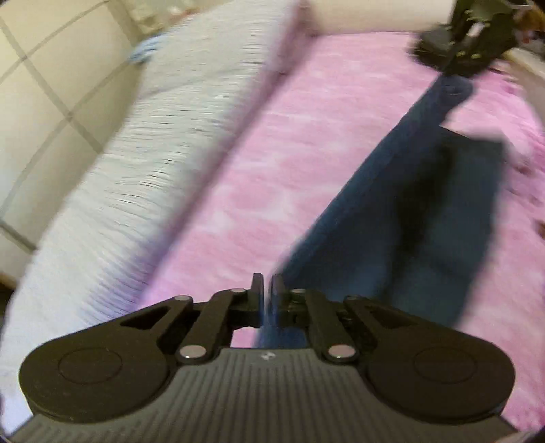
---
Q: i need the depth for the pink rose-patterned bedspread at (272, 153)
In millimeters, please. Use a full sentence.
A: The pink rose-patterned bedspread at (272, 153) is at a depth of 545 millimetres.
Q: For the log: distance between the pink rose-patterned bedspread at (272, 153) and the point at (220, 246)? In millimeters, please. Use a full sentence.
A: Measured in 3D, the distance from the pink rose-patterned bedspread at (272, 153) to the point at (220, 246) is 237 millimetres.
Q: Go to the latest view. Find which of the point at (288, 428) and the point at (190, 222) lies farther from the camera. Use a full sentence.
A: Looking at the point at (288, 428) and the point at (190, 222), the one further back is the point at (190, 222).
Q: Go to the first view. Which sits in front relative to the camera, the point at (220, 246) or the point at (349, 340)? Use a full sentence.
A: The nearer to the camera, of the point at (220, 246) and the point at (349, 340), is the point at (349, 340).
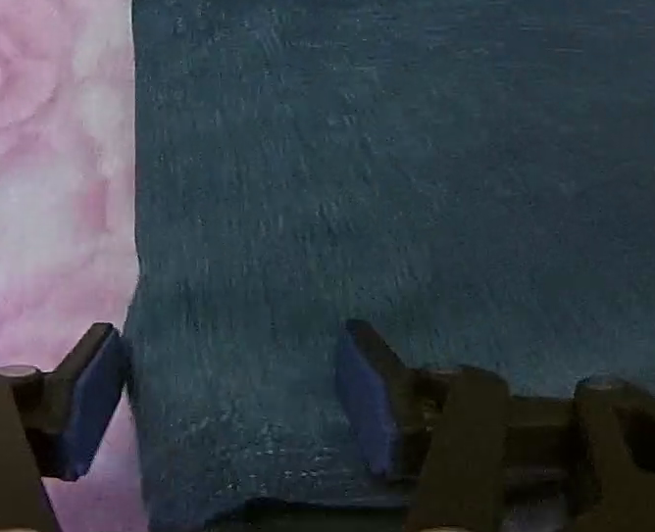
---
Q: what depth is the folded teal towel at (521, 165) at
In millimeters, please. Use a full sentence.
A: From the lens, the folded teal towel at (521, 165) is about 173 millimetres away.
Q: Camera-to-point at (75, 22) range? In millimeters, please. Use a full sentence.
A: Judging by eye, the point at (75, 22) is 202 millimetres from the camera.
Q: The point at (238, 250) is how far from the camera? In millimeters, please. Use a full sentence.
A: The point at (238, 250) sits 157 millimetres from the camera.
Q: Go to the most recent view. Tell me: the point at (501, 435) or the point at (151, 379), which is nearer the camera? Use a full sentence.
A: Between the point at (501, 435) and the point at (151, 379), the one that comes first in depth is the point at (501, 435).
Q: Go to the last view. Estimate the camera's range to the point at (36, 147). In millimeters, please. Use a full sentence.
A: The z-distance from the camera to the point at (36, 147) is 183 millimetres.
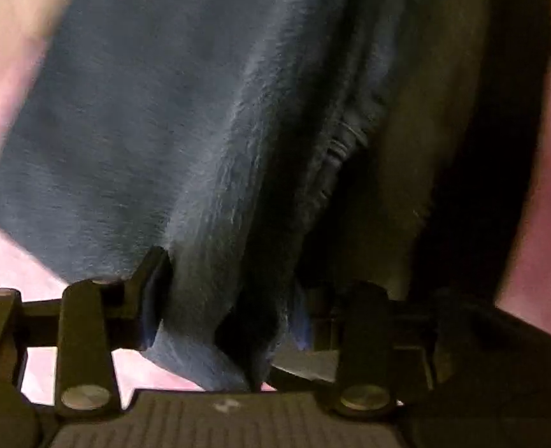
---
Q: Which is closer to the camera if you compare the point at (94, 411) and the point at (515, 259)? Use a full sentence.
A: Between the point at (94, 411) and the point at (515, 259), the lens is nearest to the point at (94, 411).
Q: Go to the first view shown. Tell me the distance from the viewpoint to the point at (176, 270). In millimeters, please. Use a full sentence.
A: Looking through the camera, the point at (176, 270) is about 469 millimetres away.
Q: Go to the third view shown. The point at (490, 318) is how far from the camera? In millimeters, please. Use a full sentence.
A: Measured from the camera, the point at (490, 318) is 87 millimetres away.
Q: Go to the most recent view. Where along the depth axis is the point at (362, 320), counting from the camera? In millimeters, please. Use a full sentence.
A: Relative to the camera, the point at (362, 320) sits at a depth of 89 millimetres.
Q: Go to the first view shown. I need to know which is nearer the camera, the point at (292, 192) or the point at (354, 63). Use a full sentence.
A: Comparing the point at (292, 192) and the point at (354, 63), the smaller distance from the camera belongs to the point at (292, 192).
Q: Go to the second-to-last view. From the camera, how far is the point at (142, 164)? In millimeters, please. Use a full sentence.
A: From where the picture was taken, the point at (142, 164) is about 176 millimetres away.
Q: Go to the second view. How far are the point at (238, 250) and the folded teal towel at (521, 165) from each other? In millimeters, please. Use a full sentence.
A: The actual distance between the point at (238, 250) and the folded teal towel at (521, 165) is close to 71 millimetres.
